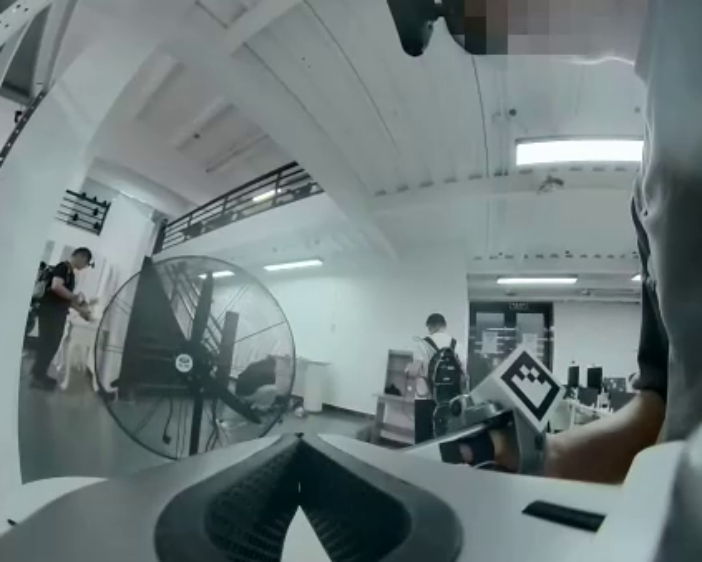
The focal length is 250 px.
The point at <268, 231> lies at roughly 3.60 m from the camera.
The distance from the camera to the point at <115, 450> comes out to 1.21 m.
Relative to the camera, the point at <352, 416> sits at a depth of 3.16 m.
The point at <271, 262> and the point at <357, 377> differ in depth, and the closer of them is the point at <357, 377>.
When the point at <277, 98> and the point at <276, 523> are compared by camera distance, the farther is the point at <277, 98>.
The vector from the point at <277, 98> to the point at <268, 231> has a length of 2.21 m.
